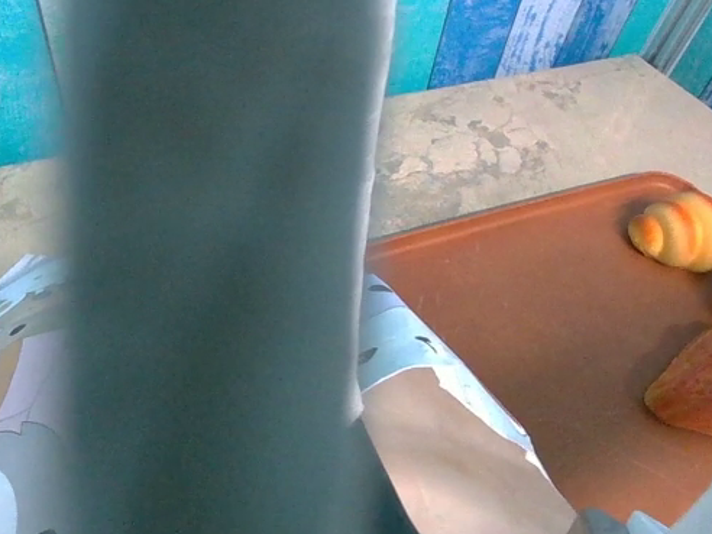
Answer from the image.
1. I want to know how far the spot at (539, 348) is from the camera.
about 41.5 centimetres
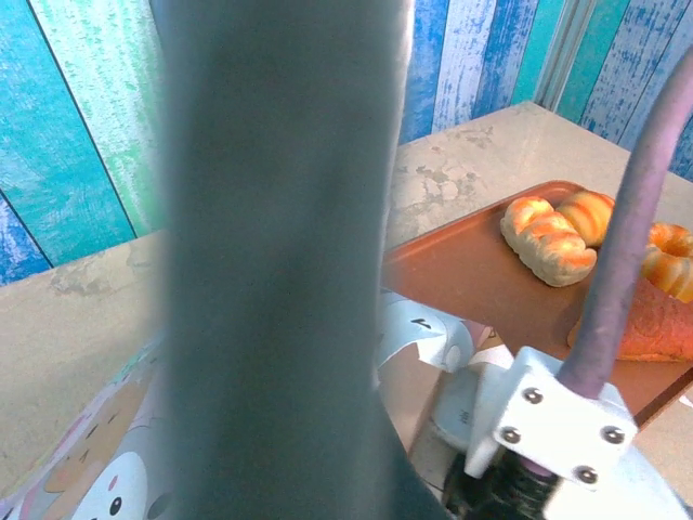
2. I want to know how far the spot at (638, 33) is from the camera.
about 63.9 centimetres
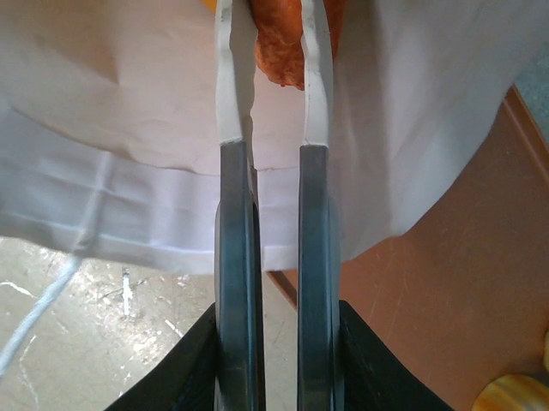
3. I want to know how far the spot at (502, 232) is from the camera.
about 31.4 centimetres
